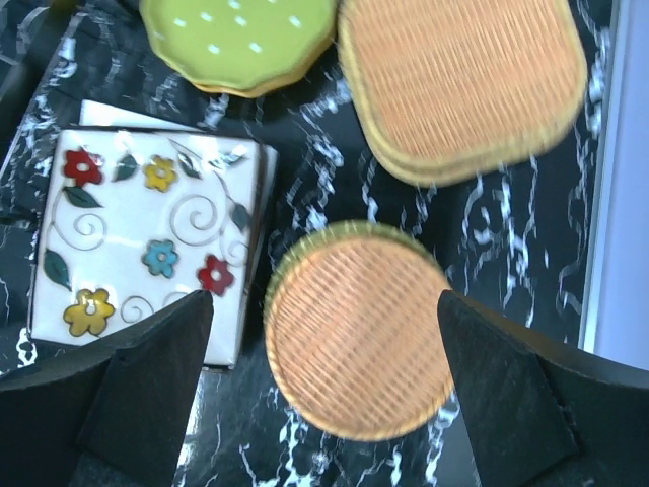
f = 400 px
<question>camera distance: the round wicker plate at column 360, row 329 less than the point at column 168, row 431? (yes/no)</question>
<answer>no</answer>
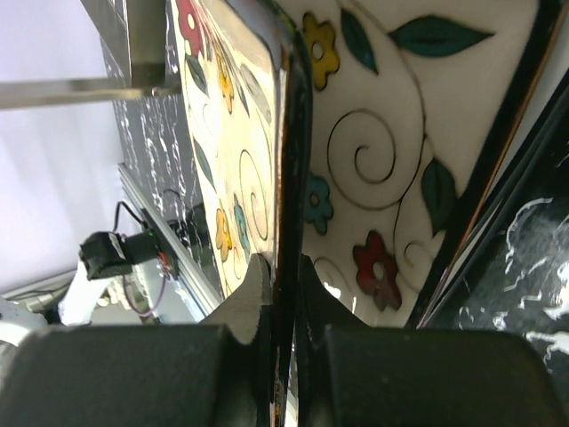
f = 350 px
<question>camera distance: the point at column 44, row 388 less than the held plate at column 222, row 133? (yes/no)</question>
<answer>yes</answer>
